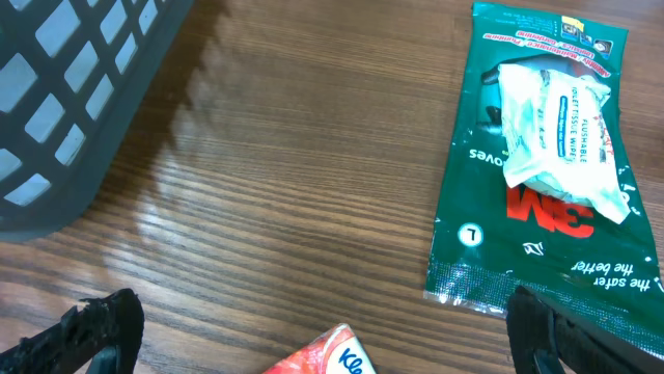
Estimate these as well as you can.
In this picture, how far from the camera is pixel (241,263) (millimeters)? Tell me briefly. Along the camera's viewing axis, pixel (241,263) is 207 millimeters out.
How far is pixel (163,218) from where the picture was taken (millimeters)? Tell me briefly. From where the picture was taken, pixel (163,218) is about 215 millimeters away.
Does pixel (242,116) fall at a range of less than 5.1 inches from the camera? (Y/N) N
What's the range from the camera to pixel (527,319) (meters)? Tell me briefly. The camera sees pixel (527,319) at a depth of 0.082 meters.
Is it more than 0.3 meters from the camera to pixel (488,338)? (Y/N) N
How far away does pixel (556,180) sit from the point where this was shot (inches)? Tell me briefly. Pixel (556,180) has a depth from the camera of 8.0 inches.
